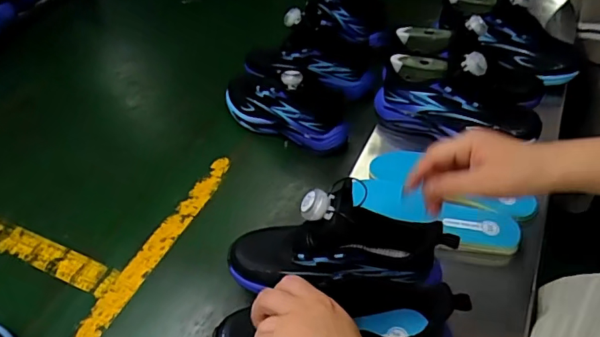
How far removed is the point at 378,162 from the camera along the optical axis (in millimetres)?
624

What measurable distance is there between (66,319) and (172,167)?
0.246 meters

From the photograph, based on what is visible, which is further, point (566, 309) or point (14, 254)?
point (14, 254)

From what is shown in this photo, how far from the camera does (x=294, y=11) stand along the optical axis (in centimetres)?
70.0

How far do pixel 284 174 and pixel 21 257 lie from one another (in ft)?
1.123

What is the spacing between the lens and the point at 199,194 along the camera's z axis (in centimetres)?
63.7

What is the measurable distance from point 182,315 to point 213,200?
0.546ft

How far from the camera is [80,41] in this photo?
983mm

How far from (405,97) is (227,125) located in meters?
0.266

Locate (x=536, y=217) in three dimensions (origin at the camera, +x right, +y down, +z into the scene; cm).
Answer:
(26.1, 5.4, 52.9)

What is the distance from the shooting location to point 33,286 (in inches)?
21.73

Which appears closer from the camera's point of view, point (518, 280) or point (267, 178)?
point (518, 280)

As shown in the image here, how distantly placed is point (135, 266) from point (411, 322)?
0.319 metres

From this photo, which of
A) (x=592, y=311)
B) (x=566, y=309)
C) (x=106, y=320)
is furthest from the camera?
(x=106, y=320)

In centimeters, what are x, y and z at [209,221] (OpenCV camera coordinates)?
(-11.6, 6.8, 61.4)

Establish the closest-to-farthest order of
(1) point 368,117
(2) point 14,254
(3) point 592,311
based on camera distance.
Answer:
(3) point 592,311
(2) point 14,254
(1) point 368,117

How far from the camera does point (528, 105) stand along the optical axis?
66.3cm

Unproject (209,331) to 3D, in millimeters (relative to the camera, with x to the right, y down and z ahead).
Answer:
(-94, 170, 501)

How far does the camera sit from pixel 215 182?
0.654 m

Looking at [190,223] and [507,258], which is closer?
[507,258]

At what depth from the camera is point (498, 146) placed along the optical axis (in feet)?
1.242

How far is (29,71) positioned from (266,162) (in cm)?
58.2

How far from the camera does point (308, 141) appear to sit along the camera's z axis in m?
0.666
